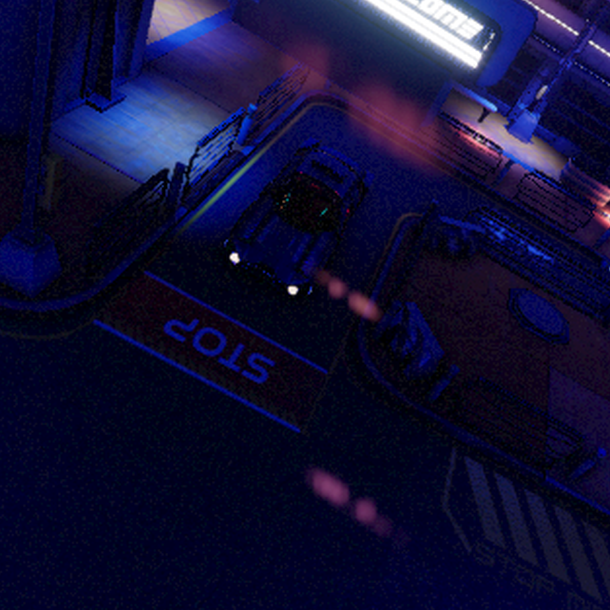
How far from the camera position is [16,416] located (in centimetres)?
948

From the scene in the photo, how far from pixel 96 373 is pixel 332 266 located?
22.0ft

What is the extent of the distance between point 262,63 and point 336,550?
55.2 feet

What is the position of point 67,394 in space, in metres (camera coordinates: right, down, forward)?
(-3.73, 1.49, 10.07)

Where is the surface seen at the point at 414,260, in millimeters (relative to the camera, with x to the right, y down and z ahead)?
(2523, -933, 14232)

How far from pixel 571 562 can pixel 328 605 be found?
5.52 m

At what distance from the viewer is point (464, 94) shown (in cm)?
2606

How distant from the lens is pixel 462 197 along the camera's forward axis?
21.3 m

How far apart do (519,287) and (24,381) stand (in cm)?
1347

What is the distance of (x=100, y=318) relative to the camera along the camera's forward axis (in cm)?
1148

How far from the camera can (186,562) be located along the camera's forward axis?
8.73 metres

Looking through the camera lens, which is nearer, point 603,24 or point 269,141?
point 269,141

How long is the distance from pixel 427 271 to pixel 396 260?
936 millimetres

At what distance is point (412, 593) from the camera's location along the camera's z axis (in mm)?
9664

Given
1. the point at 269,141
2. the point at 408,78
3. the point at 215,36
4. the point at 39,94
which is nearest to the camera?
the point at 408,78

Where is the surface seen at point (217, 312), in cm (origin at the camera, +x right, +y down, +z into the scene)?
(-171, 24, 1272)

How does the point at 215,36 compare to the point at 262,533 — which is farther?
the point at 215,36

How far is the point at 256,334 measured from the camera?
12.7 metres

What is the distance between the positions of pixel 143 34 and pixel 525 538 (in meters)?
15.0

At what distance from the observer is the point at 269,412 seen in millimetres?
11361

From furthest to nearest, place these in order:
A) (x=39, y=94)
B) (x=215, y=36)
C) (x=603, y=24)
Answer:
(x=603, y=24), (x=215, y=36), (x=39, y=94)

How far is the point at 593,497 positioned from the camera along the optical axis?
12738mm

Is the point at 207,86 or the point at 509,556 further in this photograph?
the point at 207,86
